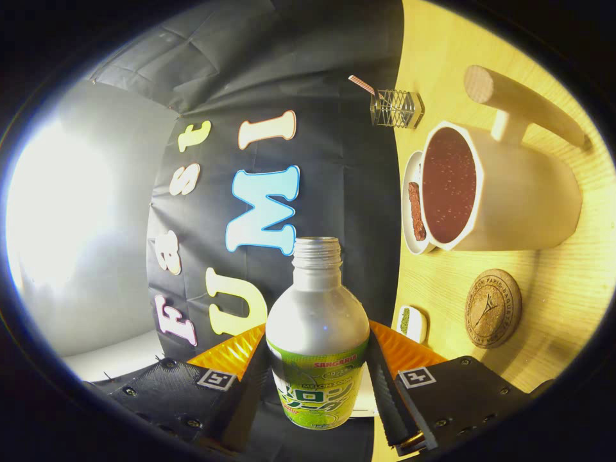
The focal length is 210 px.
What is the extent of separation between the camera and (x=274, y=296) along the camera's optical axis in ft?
2.29

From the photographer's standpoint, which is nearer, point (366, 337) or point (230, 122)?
point (366, 337)

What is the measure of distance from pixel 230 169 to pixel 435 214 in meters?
0.86

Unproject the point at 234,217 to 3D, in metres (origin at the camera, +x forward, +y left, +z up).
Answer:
(0.784, 0.286, 0.063)

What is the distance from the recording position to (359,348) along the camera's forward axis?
0.10m

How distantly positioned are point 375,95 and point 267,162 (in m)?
0.53

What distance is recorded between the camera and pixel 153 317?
94.1 centimetres

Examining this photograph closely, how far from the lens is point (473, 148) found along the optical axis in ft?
0.23

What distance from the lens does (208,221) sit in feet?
2.71

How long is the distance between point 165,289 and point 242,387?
115.4 centimetres

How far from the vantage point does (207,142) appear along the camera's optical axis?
908 millimetres

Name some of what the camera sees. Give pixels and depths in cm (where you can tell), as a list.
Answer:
- cup [498, 192]
- bottle [317, 333]: 9.3 cm
- wire holder [396, 109]
- coaster [493, 308]

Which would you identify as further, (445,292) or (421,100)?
(421,100)

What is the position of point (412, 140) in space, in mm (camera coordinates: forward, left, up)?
(409, -243, 250)

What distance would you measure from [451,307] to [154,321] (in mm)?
1462

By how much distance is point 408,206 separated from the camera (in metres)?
0.41

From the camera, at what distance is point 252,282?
0.73 meters

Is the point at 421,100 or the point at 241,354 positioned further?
the point at 421,100
